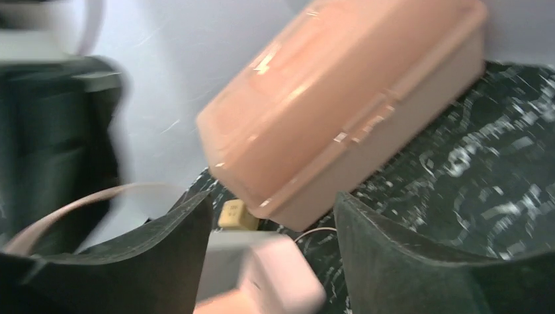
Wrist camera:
Q1. whats closer to the camera the spot at [73, 108] or the spot at [369, 111]
Format: JSON
A1. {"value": "spot at [73, 108]"}

Q2. What's the length of the vector from the spot at [523, 155] to the spot at [73, 108]? In millimeters, please. Format: JSON
A2. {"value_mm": 466}

Q3. Distance of the spot at [145, 129] relative to the spot at [369, 111]? In millimeters, please. Format: JSON
A3. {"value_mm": 602}

Q4. Which of the two, the spot at [283, 158] or the spot at [145, 129], is further from the camera? Format: JSON
A4. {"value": "spot at [145, 129]"}

